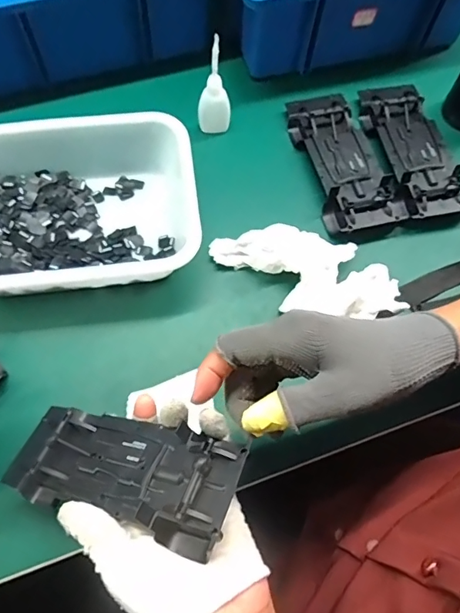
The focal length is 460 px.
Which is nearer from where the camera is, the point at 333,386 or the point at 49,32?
the point at 333,386

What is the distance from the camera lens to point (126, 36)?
54.8 centimetres

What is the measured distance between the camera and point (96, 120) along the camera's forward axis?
48.3 cm

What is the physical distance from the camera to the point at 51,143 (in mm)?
493

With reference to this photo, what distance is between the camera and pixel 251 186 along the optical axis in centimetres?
56.1

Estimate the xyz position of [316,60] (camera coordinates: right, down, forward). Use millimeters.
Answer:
(103, -294, 598)

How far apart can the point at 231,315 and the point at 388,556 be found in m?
0.250

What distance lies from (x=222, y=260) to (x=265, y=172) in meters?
0.139

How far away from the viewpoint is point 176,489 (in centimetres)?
28.0

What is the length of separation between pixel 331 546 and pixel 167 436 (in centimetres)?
21.4

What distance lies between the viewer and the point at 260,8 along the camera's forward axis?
504 mm

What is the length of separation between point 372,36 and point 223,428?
0.515 m

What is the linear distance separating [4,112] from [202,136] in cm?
24.1

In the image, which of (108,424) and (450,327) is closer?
(450,327)

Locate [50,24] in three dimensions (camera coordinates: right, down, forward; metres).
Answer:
(-0.192, -0.292, 0.509)

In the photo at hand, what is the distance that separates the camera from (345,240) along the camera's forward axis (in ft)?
1.590

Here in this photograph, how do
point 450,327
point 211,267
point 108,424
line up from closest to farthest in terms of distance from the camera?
point 450,327 → point 108,424 → point 211,267

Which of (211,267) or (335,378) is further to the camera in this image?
(211,267)

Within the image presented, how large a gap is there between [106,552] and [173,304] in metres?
0.249

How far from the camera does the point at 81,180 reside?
51.6cm

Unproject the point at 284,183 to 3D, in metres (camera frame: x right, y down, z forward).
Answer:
(0.059, -0.134, 0.541)

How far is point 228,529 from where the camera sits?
0.923 ft

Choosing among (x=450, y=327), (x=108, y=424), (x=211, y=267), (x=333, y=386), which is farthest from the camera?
(x=211, y=267)
